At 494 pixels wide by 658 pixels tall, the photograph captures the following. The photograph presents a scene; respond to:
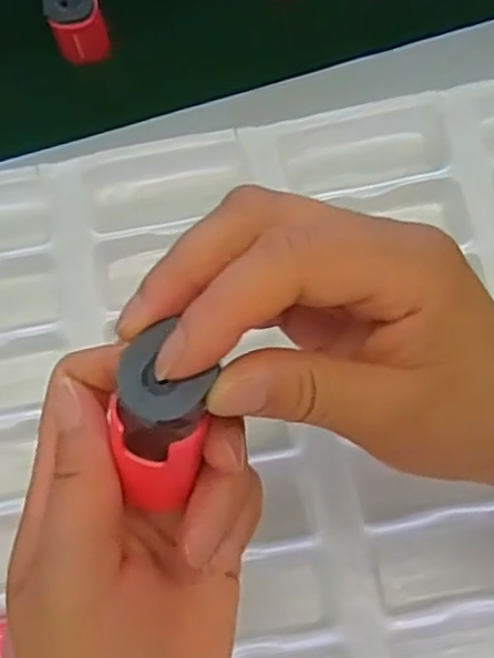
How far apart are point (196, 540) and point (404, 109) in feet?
0.941

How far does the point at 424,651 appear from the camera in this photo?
1.160ft

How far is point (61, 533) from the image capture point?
0.671ft

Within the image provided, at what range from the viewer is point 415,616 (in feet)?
1.182

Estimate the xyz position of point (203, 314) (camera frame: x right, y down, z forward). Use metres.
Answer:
(-0.011, -0.004, 0.183)

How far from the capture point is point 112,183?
1.317 feet

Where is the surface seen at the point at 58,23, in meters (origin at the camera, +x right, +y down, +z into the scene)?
(-0.109, -0.175, 0.413)

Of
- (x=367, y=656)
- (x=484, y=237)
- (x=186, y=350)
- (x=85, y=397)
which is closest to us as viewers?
(x=186, y=350)

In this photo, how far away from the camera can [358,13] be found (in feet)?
1.720

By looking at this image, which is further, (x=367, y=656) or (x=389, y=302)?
(x=367, y=656)

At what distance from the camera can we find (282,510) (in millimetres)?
425

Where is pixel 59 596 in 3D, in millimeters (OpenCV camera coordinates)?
(-51, 73, 197)

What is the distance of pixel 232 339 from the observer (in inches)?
7.26

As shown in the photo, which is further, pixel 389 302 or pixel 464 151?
pixel 464 151

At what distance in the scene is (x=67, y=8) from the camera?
16.18 inches

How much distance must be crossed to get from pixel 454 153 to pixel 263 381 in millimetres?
261

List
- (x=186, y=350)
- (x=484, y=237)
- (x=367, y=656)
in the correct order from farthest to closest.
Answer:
(x=484, y=237) → (x=367, y=656) → (x=186, y=350)

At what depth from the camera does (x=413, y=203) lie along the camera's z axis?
0.406m

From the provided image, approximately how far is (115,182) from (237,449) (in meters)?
0.232

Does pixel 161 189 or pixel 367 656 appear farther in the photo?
pixel 161 189

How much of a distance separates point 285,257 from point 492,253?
245 mm

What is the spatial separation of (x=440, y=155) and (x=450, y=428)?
0.232 m
